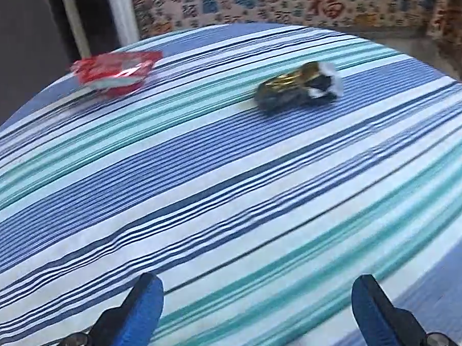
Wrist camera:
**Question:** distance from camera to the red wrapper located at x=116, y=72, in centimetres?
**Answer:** Roughly 25.2 centimetres

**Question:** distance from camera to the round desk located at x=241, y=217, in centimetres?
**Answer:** Roughly 20.5 centimetres

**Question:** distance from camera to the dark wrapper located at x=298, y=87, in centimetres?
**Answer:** Roughly 26.4 centimetres

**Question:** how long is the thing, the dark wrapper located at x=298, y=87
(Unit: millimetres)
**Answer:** Roughly 81 millimetres

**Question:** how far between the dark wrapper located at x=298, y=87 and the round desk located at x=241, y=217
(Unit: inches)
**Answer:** Roughly 5.2 inches

